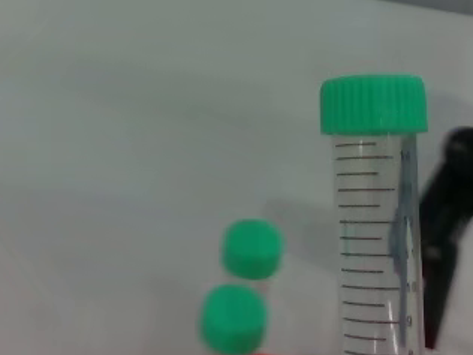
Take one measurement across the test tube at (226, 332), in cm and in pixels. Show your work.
True span: about 2.0 cm
Edges: (199, 326), (262, 341)
Span in pixels = sqrt((262 - 199)^2 + (341 - 326)^2) = 65 px
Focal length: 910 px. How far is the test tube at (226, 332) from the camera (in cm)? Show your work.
Depth = focal length * true span / span in pixels = 910 * 2.0 / 65 = 28.0 cm
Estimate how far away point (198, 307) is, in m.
0.451
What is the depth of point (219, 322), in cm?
27.9
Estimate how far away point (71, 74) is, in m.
0.636
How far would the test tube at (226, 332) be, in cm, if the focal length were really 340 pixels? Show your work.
Depth = focal length * true span / span in pixels = 340 * 2.0 / 65 = 10.5 cm
